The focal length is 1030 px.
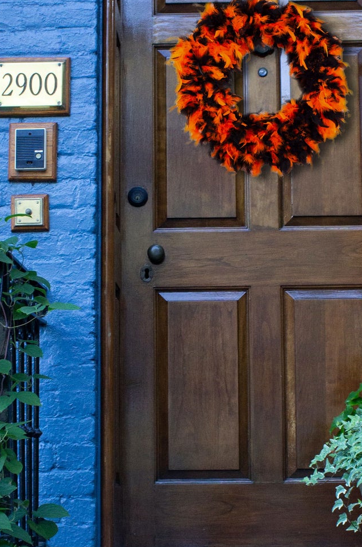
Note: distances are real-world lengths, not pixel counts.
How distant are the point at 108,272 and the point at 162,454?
2.28 ft

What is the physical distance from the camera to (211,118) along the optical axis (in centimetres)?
375

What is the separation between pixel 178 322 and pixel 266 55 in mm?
1040

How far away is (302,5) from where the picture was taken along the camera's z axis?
3.87 metres

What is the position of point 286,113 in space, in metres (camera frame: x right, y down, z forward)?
(0.38, -0.57, 3.75)

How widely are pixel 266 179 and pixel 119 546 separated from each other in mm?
1408

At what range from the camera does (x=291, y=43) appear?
3798 millimetres

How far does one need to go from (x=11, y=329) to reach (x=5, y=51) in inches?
46.0

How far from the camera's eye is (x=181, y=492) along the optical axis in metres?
3.59

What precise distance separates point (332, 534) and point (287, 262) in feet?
3.21

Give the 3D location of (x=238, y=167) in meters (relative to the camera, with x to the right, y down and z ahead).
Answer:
(0.21, -0.38, 3.77)

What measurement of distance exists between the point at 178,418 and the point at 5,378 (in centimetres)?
96

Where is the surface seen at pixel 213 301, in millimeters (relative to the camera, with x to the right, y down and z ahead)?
(118, 100, 3692)

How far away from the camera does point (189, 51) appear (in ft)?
12.5

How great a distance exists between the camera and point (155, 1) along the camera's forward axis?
3.89m

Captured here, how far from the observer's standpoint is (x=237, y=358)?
3.66 metres

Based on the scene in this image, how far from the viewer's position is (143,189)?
373 cm

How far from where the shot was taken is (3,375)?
111 inches
